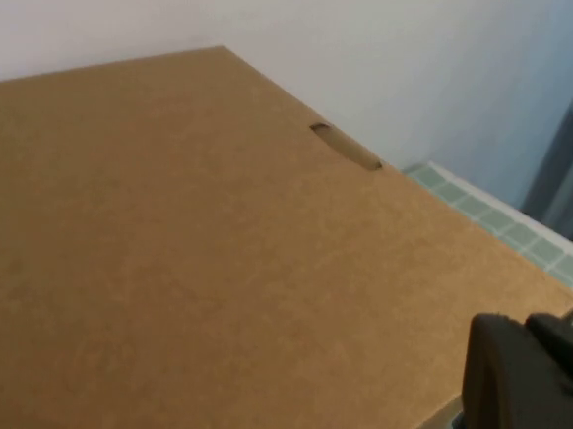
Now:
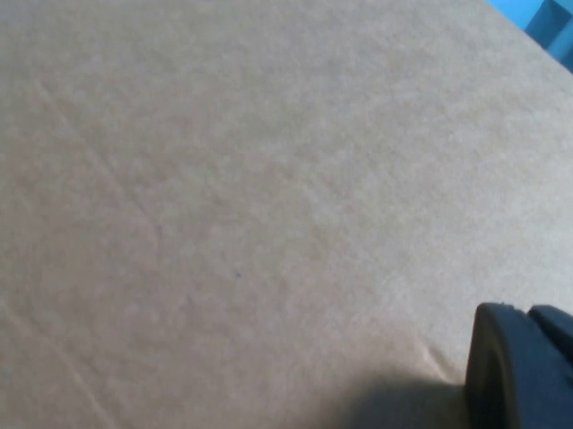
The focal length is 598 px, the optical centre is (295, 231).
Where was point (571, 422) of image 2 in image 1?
on the gripper
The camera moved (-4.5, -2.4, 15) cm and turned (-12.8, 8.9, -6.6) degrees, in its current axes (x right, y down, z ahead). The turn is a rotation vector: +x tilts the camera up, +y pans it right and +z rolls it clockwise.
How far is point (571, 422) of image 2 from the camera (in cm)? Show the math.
Same point in image 1: it moves with the camera, so can't triangulate
Depth by eye ≈ 7.9 cm
